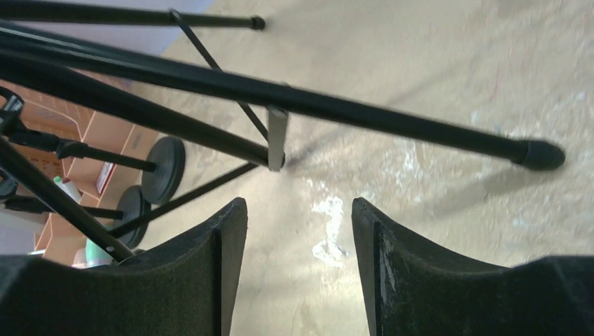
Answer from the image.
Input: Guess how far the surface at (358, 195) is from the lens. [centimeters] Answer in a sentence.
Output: From the viewpoint of this photo, the surface at (358, 195) is 25.4 cm away.
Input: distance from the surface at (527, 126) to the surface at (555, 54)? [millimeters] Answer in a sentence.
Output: The actual distance between the surface at (527, 126) and the surface at (555, 54) is close to 48 mm.
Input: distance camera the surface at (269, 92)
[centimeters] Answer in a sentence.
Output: From the lens, the surface at (269, 92) is about 14.0 cm away.
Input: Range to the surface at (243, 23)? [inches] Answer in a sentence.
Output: The z-distance from the camera to the surface at (243, 23) is 15.7 in.
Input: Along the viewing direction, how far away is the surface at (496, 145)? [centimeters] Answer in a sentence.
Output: The surface at (496, 145) has a depth from the camera of 15.5 cm.
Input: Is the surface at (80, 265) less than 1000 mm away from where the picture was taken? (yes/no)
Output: yes
